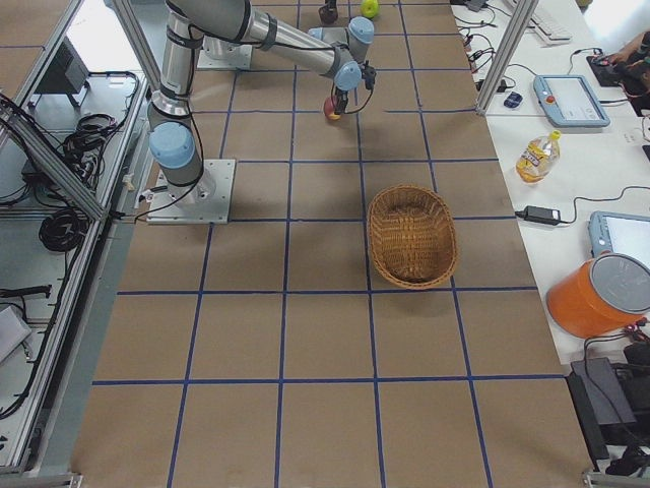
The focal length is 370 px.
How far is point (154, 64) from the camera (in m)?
1.234
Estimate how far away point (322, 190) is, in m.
1.237
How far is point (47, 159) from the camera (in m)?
1.590
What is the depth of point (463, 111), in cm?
140.7
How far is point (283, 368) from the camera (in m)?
0.959
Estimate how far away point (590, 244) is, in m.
1.199
